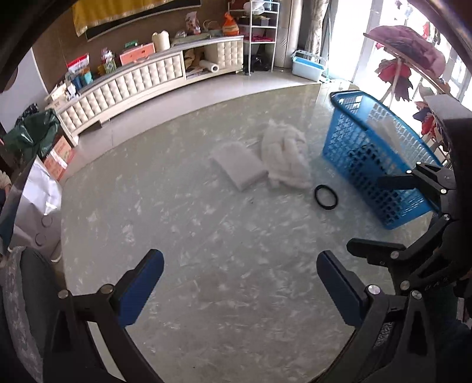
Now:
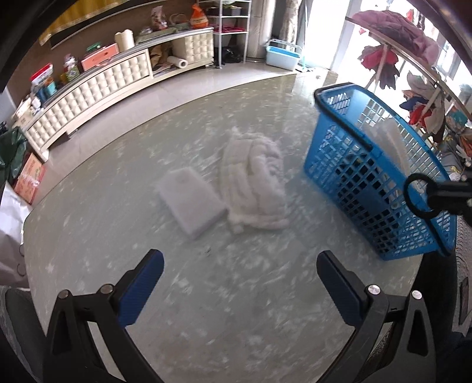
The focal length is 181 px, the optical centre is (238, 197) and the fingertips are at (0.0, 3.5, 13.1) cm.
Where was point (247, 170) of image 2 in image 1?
[282, 147]
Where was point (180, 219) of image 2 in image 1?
[230, 175]
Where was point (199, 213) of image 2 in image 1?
[247, 171]
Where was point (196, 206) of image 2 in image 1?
[244, 167]
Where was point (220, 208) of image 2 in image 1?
[262, 169]
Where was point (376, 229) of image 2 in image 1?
[382, 201]
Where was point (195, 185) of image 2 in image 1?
[243, 153]
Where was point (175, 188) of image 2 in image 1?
[226, 155]
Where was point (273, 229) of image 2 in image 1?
[300, 188]
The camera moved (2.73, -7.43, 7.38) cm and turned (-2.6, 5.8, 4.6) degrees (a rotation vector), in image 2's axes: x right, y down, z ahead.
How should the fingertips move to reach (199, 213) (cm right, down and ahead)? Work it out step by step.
In image 1: (247, 171)
Lens distortion: small
Without the rotation = (247, 171) rotated by (2.6, -5.8, -4.6) degrees = (226, 163)
Parallax in y = 163 - 213 = -50 px
Pixels from centre = 163 - 197 = -34 px
Depth = (focal length × move down - pixels from centre × move ahead) / parallax = (181 × (-7.43) - (-34) × 7.38) / (-50) = (-1344.83 - (-250.92)) / (-50) = -1093.91 / (-50) = 21.9 cm
Right of the camera = (x - centre x) × depth / focal length = (199 - 238) × 21.9 / 181 = -4.7 cm
Down from the camera = (y - centre y) × depth / focal length = (213 - 197) × 21.9 / 181 = 1.9 cm
Offset = (right, down, depth) - fingertips = (-4.7, 1.9, 21.9) - (0.0, 3.5, 13.1) = (-4.7, -1.6, 8.8) cm
Is that point where the fingertips would close? no
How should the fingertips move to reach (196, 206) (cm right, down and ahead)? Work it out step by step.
In image 1: (244, 167)
Lens distortion: small
Without the rotation = (244, 167) rotated by (2.6, -5.8, -4.6) degrees = (223, 159)
Parallax in y = 159 - 206 = -47 px
Pixels from centre = 159 - 197 = -38 px
Depth = (focal length × move down - pixels from centre × move ahead) / parallax = (181 × (-7.43) - (-38) × 7.38) / (-47) = (-1344.83 - (-280.44)) / (-47) = -1064.39 / (-47) = 22.6 cm
Right of the camera = (x - centre x) × depth / focal length = (196 - 238) × 22.6 / 181 = -5.2 cm
Down from the camera = (y - centre y) × depth / focal length = (206 - 197) × 22.6 / 181 = 1.1 cm
Offset = (right, down, depth) - fingertips = (-5.2, 1.1, 22.6) - (0.0, 3.5, 13.1) = (-5.2, -2.4, 9.5) cm
Is that point where the fingertips would close? no
